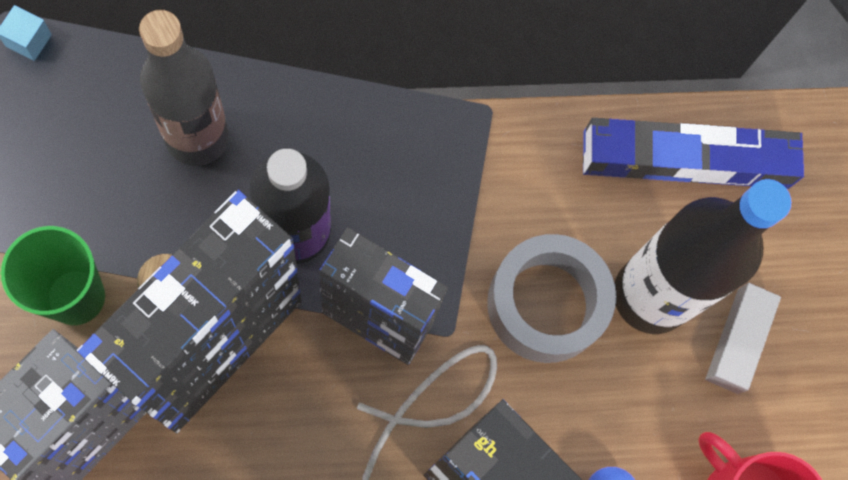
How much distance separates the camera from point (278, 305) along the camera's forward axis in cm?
96.2

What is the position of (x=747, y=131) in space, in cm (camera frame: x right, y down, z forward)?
(30.6, -10.2, 107.7)

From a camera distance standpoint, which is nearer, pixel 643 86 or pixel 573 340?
pixel 573 340

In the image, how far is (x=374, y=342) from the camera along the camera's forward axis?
102.3 centimetres

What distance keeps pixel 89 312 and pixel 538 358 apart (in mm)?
398

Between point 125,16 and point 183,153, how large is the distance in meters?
0.64

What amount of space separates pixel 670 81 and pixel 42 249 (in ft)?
4.17

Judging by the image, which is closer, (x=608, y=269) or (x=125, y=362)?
(x=125, y=362)

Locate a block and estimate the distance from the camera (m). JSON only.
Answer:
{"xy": [24, 33], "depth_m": 1.056}

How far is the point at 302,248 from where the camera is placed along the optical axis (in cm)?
100.1

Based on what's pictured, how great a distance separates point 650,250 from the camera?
3.091 ft

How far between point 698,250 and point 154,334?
1.328ft

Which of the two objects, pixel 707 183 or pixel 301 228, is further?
pixel 707 183

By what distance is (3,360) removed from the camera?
1.01 meters

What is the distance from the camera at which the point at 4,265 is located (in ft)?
3.04

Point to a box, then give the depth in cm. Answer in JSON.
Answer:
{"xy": [379, 295], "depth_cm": 87.5}

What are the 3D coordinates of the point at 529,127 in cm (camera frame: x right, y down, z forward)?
(10.2, -10.9, 110.4)

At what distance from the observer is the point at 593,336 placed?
1005 millimetres

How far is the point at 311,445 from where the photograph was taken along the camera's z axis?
1011 millimetres
